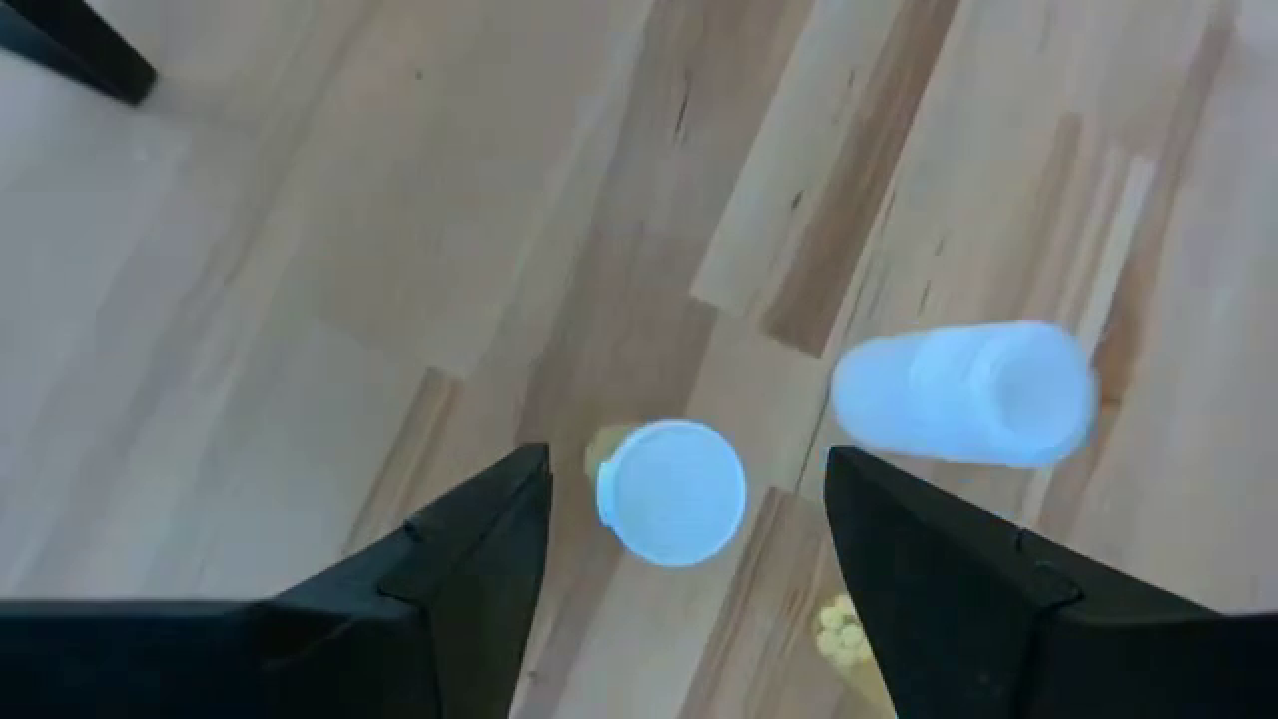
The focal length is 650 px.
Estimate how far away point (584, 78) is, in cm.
17.5
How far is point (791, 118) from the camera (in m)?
0.188
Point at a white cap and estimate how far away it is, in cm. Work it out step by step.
Location: (671, 476)
Opposite edges: (624, 442), (726, 543)
Apparent size = sqrt((726 - 624)^2 + (543 - 442)^2) = 144 px
Physical size ≈ 2.6 cm
Distance from the camera = focal length * physical size / apparent size = 650 * 2.6 / 144 = 11.7 cm
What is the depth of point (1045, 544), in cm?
7.2
